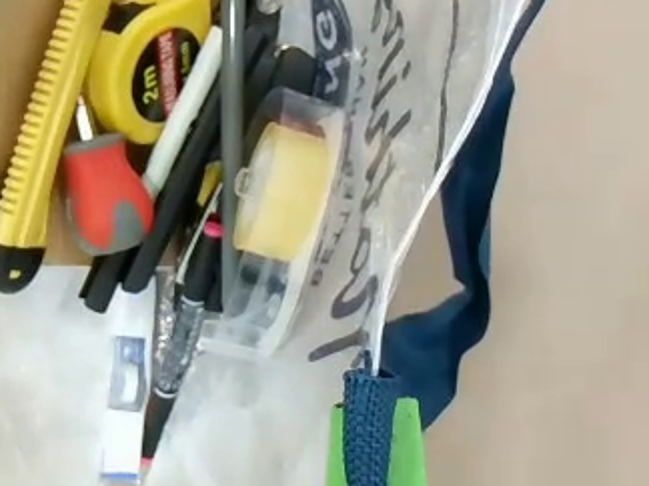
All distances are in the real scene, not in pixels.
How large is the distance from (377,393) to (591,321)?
0.242 meters

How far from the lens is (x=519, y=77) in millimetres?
348

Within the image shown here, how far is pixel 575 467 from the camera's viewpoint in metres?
0.338

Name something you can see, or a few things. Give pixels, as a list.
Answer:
- yellow utility knife (63, 89)
- red-handled screwdriver (109, 195)
- yellow tape measure (165, 23)

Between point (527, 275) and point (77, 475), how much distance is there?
24.0 centimetres

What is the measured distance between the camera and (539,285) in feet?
1.126

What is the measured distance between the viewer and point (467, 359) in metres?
0.345

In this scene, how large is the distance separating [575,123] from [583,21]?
0.176ft

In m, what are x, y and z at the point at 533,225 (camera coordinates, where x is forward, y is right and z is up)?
(0.345, 0.101, 0.009)

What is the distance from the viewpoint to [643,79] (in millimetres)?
342

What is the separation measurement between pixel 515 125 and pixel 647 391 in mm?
146

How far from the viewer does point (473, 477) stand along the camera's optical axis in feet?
1.121

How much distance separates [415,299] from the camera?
342 millimetres

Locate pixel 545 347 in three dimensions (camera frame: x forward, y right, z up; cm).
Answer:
(34.2, 10.8, -4.9)

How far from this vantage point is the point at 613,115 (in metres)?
0.343
